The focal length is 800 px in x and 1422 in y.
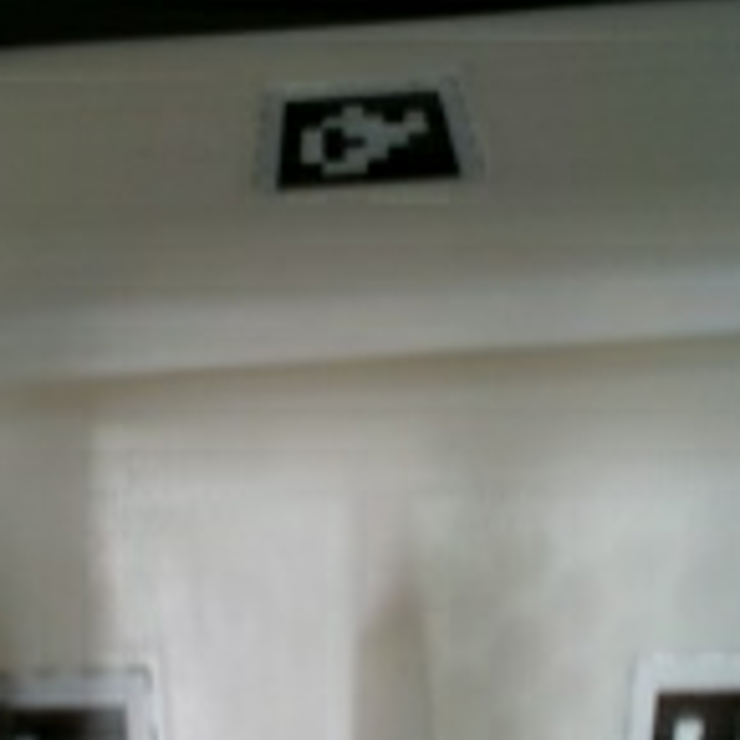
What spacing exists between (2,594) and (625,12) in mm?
95

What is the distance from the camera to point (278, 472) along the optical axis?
0.076 metres

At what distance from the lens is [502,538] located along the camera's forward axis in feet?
0.257

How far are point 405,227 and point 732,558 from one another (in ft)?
0.119

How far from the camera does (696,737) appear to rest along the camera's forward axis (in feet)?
0.279

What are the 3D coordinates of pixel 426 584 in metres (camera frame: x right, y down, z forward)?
(0.005, 0.012, 0.079)

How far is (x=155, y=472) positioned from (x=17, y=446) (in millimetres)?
13

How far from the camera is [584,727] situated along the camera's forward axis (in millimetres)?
84

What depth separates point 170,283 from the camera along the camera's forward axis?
0.074 meters

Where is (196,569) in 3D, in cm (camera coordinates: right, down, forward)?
(-1.7, 1.1, 7.8)

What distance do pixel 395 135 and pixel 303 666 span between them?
3.4 cm

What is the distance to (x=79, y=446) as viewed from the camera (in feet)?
0.245

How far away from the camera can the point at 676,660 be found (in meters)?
0.082

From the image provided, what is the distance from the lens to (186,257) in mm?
76

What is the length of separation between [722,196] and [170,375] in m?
0.055

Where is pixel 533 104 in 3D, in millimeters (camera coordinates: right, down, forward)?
(17, -16, 87)

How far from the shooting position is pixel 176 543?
0.078 m
